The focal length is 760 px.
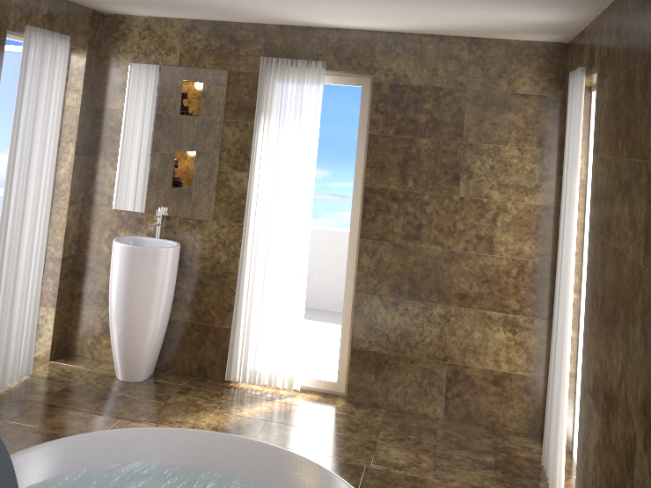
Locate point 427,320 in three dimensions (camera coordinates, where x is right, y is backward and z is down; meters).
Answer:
(0.67, -5.32, 0.48)

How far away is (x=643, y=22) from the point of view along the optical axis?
2.79m

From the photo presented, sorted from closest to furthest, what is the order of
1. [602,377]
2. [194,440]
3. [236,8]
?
1. [602,377]
2. [194,440]
3. [236,8]

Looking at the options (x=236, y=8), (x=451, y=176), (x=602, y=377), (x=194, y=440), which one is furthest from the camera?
(x=451, y=176)

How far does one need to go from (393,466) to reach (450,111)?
7.08 ft

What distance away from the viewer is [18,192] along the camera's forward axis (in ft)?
15.4

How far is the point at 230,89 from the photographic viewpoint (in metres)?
5.36

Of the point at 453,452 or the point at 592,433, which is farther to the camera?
the point at 453,452

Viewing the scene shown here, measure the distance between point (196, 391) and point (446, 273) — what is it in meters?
1.82

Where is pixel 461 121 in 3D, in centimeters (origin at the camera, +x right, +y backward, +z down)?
(91, -510, -81)

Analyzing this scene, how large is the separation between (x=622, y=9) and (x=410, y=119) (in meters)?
2.10

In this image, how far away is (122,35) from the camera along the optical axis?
5.45 metres

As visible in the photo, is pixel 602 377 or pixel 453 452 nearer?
pixel 602 377

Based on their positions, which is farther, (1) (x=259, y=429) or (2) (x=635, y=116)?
(1) (x=259, y=429)

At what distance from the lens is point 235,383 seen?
5606 millimetres

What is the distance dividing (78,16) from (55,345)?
2334 millimetres

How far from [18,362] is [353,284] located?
2220mm

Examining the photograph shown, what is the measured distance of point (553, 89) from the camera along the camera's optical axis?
4.97m

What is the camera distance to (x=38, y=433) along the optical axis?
419cm

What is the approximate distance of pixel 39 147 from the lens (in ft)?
16.0

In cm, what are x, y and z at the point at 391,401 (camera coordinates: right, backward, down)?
(42, -543, 99)

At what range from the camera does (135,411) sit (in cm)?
495

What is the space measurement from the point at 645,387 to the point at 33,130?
146 inches
